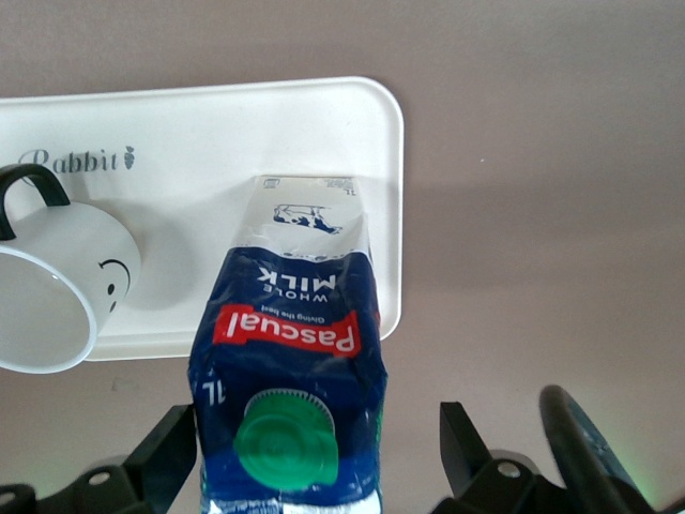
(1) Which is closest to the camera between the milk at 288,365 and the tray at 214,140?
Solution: The milk is closest.
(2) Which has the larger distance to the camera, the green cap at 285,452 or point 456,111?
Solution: Point 456,111 is the farther one.
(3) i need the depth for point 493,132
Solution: I'd estimate 11.6 inches.
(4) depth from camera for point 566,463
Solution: It's about 3.8 inches away.
